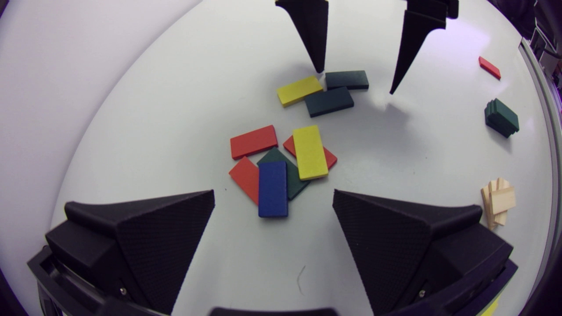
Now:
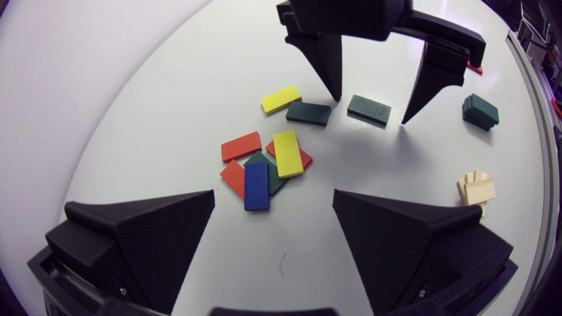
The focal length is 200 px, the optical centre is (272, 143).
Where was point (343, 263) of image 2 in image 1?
hidden
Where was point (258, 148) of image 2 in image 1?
[274, 144]
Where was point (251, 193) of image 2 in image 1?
[267, 197]
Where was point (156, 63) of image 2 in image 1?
[158, 50]
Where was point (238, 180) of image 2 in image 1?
[251, 181]
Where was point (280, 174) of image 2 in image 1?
[301, 176]
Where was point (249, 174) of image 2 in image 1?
[264, 174]
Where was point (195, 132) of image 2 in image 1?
[200, 124]
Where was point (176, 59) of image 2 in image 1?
[180, 46]
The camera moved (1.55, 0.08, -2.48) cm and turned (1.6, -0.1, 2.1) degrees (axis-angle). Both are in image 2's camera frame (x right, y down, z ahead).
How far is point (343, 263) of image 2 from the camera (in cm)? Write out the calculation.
Same point in image 1: hidden, so can't triangulate
Depth ≈ 12.6 cm
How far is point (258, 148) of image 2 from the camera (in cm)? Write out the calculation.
Same point in image 1: (274, 144)
Lens distortion: small
With the camera's turn undone = (274, 144) rotated by (-1.6, 0.1, -2.1) degrees = (274, 150)
Parallax in x = 274 − 258 = 16 px
Pixels from centre = 274 − 272 = 2 px
Depth = (focal length × move right − pixels from centre × move ahead) / parallax = (200 × 1.55 − 2 × (-2.48)) / 16 = (310 − (-4.96)) / 16 = 314.96 / 16 = 19.7 cm
